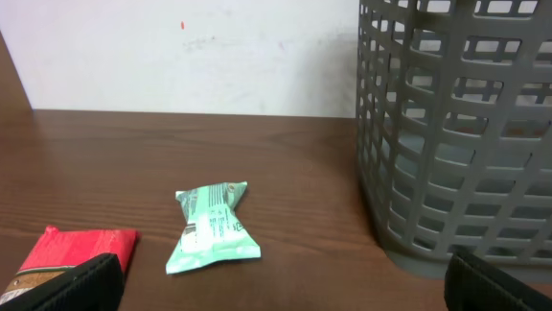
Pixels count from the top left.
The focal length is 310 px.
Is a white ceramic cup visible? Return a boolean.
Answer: False
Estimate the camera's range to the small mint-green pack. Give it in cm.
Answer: Depth: 29.7 cm.
